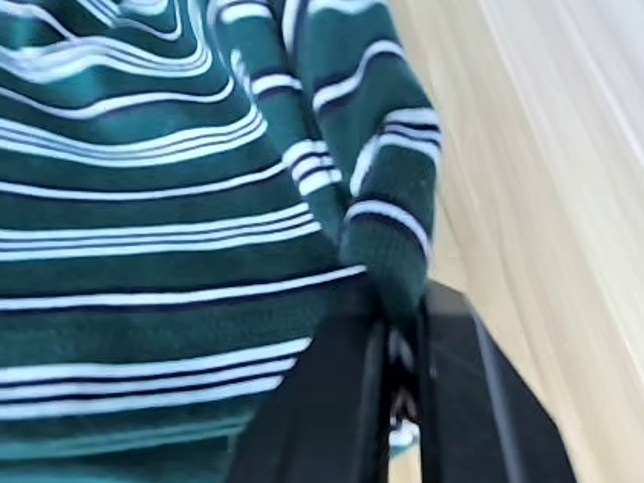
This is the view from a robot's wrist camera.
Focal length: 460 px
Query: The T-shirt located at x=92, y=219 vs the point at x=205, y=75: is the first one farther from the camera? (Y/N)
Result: N.
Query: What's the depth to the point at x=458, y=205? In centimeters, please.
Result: About 24.9 centimeters.
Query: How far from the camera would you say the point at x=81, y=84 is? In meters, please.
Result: Estimated at 0.189 meters.
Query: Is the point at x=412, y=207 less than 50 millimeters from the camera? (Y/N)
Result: N.
